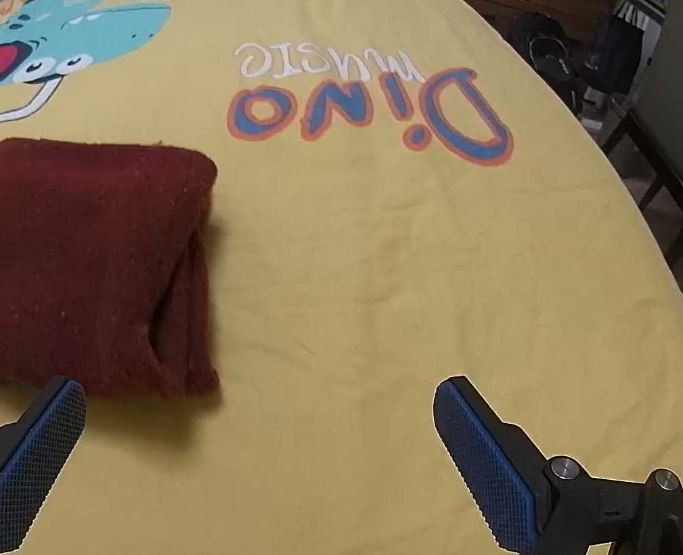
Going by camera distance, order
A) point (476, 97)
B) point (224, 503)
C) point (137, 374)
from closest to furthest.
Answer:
1. point (137, 374)
2. point (224, 503)
3. point (476, 97)

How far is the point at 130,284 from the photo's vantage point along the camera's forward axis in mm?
228

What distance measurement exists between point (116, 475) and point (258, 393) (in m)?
0.116

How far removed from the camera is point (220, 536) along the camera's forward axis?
0.221 meters

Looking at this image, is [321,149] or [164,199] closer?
[164,199]

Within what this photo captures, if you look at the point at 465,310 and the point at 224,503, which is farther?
the point at 465,310

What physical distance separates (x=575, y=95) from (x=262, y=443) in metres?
1.756

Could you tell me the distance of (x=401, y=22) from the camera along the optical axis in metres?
0.674

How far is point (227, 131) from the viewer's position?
1.363ft

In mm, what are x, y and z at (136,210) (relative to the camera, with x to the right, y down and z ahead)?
(-134, -44, 250)

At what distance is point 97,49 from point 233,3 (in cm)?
28.3

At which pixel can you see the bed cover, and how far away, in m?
(407,302), 0.329 m

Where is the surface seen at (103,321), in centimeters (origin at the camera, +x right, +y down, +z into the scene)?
(-13.9, 2.8, 21.8)

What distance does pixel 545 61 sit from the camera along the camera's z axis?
4.366ft

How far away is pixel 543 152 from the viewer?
47.4 cm

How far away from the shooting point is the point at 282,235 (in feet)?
1.148

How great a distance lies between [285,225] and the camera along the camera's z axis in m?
0.356

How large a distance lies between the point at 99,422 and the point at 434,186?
358 millimetres
